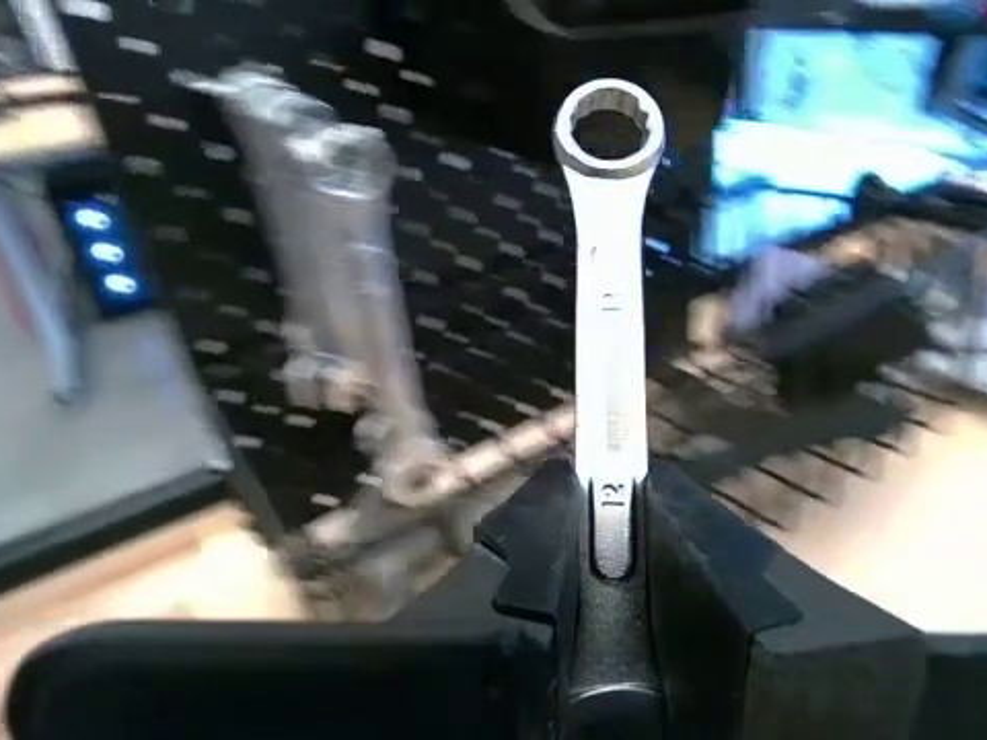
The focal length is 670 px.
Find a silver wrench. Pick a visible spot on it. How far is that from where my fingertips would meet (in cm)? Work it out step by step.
Where the fingertips would meet: at (581, 493), depth ≈ 11.0 cm
Silver wrench: at (607, 181), depth ≈ 10.8 cm
Forward = object depth − fingertip depth = 10.8 − 11.0 = -0.2 cm
Right of the fingertips ≈ 0.4 cm
Down from the fingertips ≈ -5.1 cm
Total distance = √(forward² + right² + down²) = √((-0.2)² + 0.4² + (-5.1)²) = 5.1 cm
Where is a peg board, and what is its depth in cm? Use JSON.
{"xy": [484, 227], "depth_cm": 34.0}
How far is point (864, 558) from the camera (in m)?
0.330
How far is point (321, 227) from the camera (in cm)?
20.8
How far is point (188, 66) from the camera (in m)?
0.238
